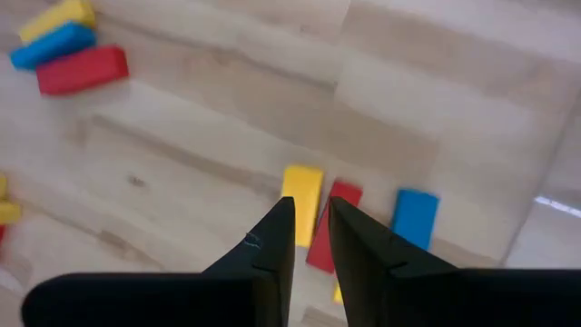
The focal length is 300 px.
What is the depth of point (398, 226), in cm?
23.4
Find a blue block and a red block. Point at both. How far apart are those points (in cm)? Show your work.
Blue block: pixel (71, 37), depth ~ 27.1 cm
Red block: pixel (82, 71), depth ~ 27.9 cm
Gap across the image ~ 2.9 cm
Depth gap = 27.9 - 27.1 = 0.8 cm
Total distance = sqrt(gap across the image**2 + depth gap**2) = sqrt(2.9**2 + 0.8**2) = 3.0 cm
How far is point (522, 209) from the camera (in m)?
0.23
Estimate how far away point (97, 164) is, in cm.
29.7
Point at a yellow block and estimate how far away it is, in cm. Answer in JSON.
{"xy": [303, 177], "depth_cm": 23.0}
